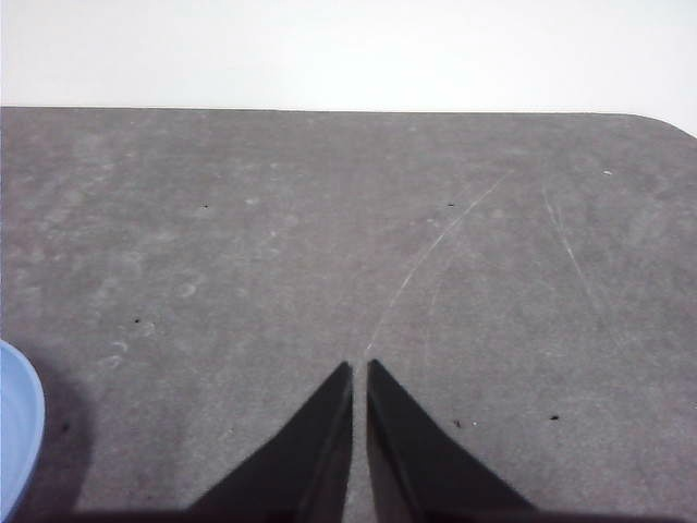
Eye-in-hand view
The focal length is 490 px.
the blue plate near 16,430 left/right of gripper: left
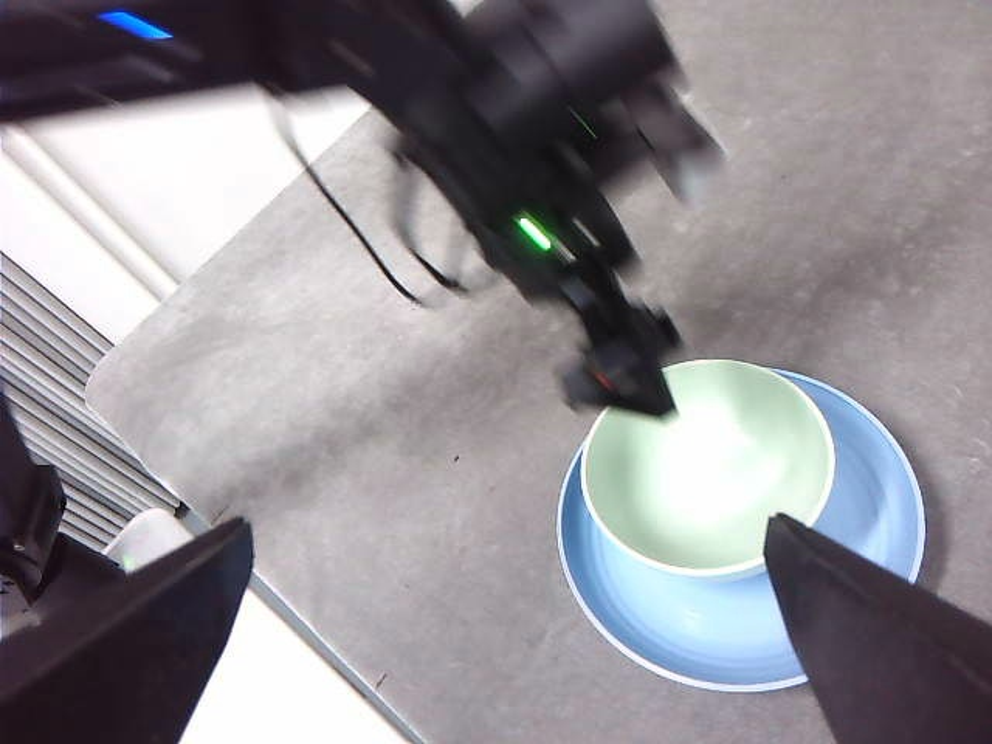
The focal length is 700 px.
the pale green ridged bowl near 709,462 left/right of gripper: right
